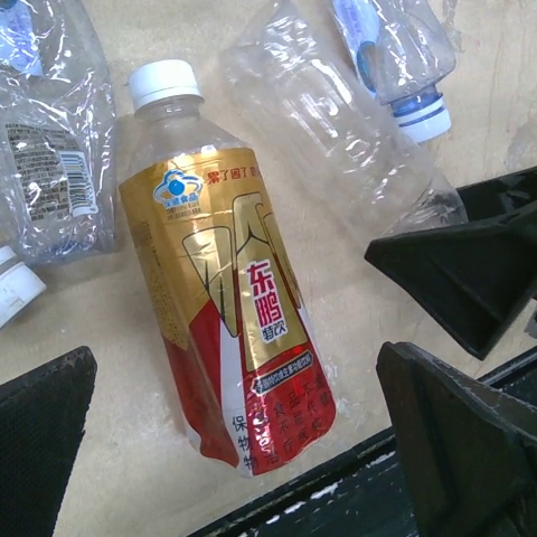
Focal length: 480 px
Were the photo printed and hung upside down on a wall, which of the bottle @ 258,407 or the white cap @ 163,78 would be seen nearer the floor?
The white cap.
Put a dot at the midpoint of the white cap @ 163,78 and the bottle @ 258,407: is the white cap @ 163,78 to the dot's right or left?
Left.
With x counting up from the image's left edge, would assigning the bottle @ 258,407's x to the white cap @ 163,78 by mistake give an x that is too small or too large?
Too large.
